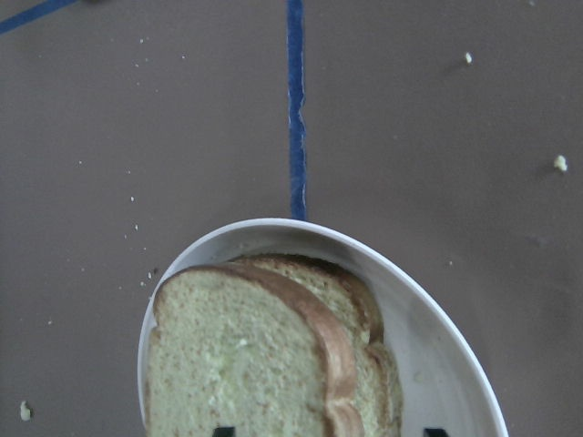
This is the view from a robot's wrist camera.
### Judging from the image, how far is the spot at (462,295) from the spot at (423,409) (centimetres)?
roughly 5.4 centimetres

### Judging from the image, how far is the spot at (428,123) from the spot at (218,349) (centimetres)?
roughly 13.1 centimetres

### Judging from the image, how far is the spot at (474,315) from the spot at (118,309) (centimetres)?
roughly 23.7 centimetres

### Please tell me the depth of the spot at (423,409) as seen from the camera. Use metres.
roughly 0.187 metres

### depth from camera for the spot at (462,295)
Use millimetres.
roughly 181 millimetres

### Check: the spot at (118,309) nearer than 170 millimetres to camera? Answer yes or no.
no

